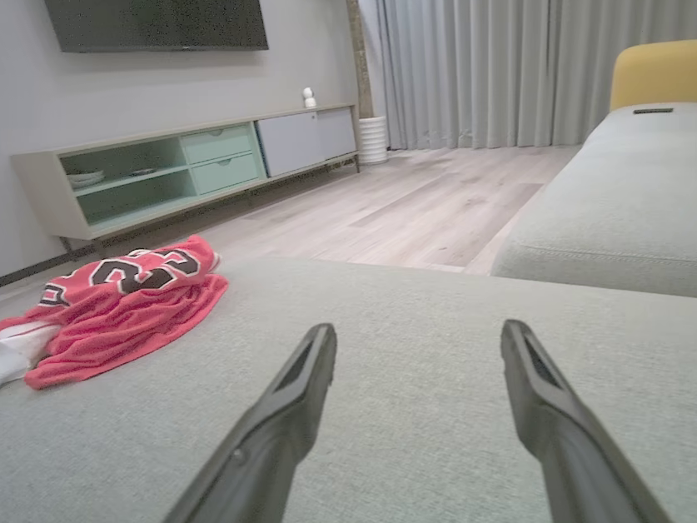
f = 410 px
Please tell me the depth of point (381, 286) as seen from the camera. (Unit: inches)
17.7
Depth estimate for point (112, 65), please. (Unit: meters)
2.269
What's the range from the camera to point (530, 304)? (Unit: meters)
0.354
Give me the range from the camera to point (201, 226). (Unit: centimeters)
239.7
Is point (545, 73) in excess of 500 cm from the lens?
no
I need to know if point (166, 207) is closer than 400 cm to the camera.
yes
